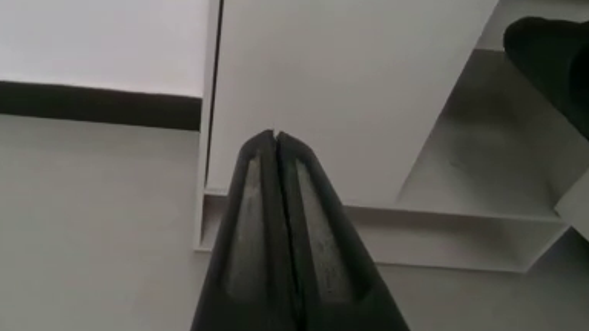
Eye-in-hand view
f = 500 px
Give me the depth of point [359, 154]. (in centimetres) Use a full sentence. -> From the viewpoint of this photo, point [359, 154] is 50.4cm away.
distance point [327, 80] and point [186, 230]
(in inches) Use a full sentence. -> Point [327, 80] and point [186, 230] sit about 11.4in from each other.
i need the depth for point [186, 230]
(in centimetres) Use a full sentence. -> From the lens, point [186, 230] is about 61.5cm away.
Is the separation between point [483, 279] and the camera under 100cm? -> Yes.
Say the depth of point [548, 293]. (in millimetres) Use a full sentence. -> The distance between the lens and point [548, 293] is 689mm.
